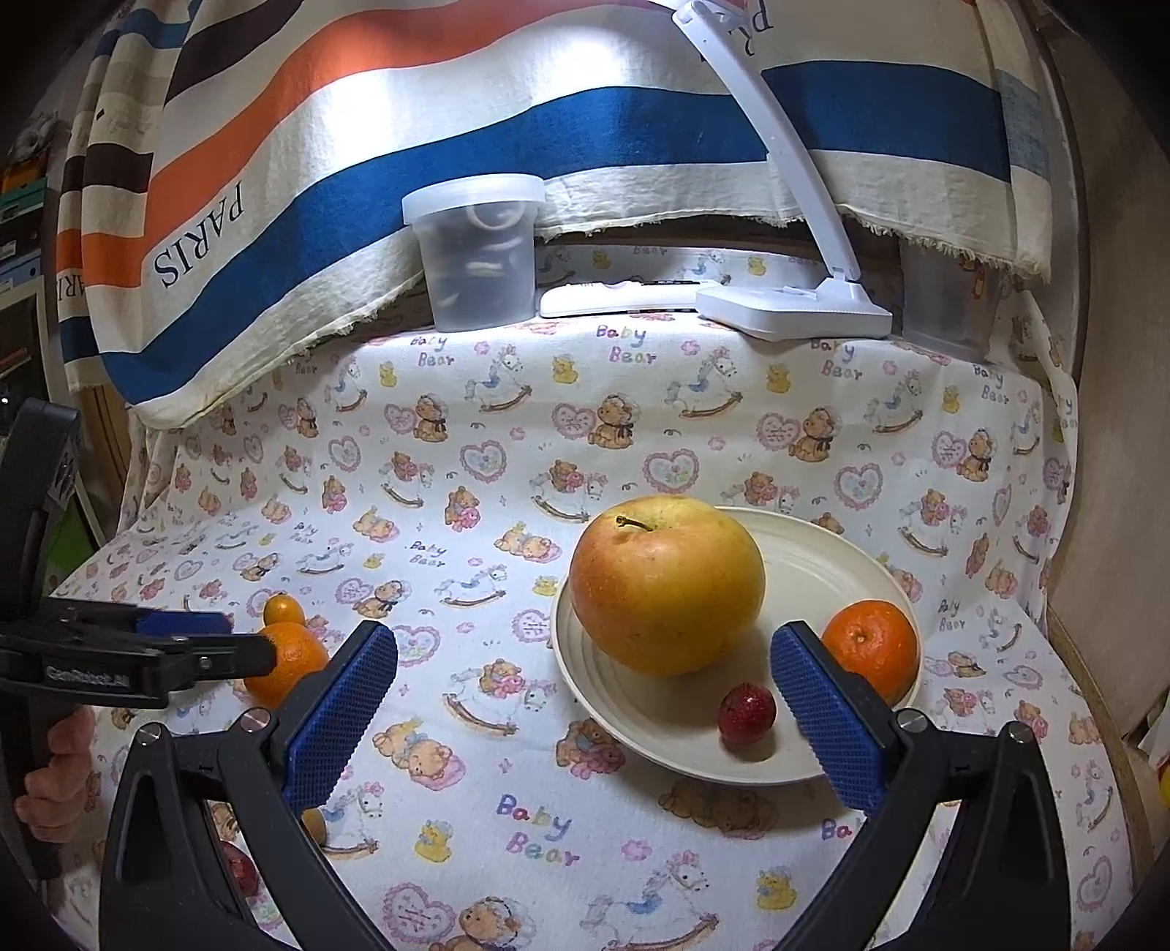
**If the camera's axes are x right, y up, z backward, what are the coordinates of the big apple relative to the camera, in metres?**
(0.031, -0.035, -0.165)

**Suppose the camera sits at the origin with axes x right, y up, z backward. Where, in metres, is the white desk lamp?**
(0.125, 0.114, -0.230)

